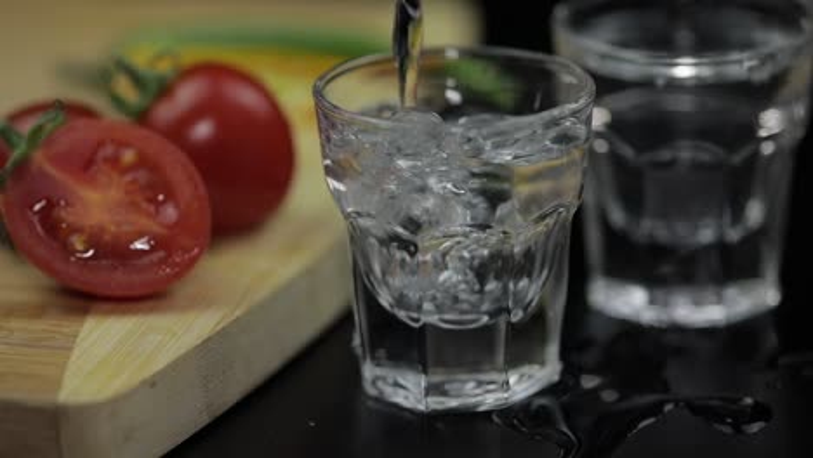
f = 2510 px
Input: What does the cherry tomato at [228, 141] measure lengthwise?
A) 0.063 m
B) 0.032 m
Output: B)
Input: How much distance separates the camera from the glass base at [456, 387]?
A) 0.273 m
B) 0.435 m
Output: B)
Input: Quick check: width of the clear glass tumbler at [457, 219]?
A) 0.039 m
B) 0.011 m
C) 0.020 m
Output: A)
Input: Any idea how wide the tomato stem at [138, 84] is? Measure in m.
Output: 0.011 m
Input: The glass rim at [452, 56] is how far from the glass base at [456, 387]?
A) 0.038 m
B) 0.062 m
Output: B)
